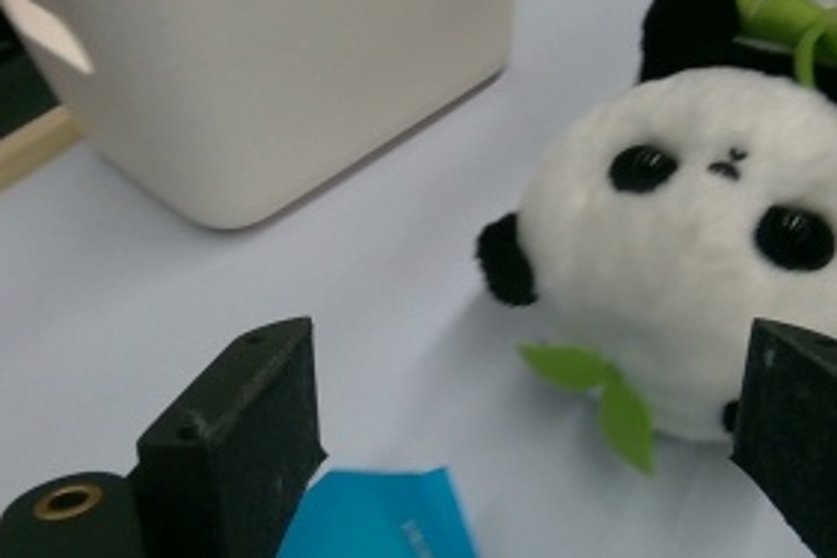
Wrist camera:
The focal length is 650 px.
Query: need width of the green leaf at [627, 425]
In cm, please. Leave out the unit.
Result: 1.6
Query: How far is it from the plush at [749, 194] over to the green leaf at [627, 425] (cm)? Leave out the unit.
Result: 8.5
